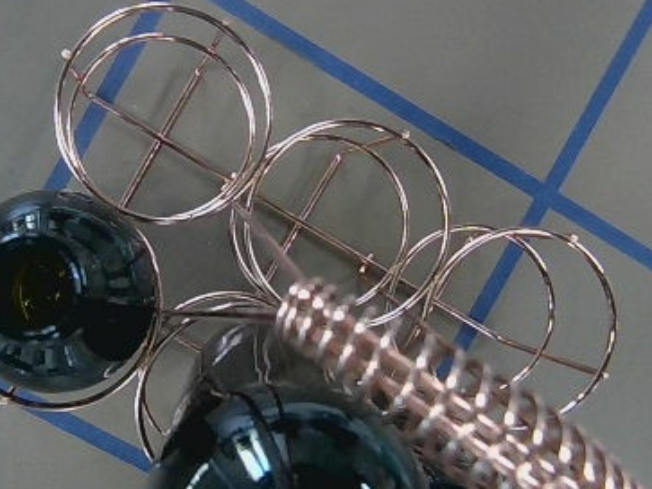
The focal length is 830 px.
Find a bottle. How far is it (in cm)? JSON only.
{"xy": [54, 288], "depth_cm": 27.2}
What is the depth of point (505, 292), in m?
0.465
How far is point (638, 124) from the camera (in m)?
0.463
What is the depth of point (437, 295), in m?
0.459
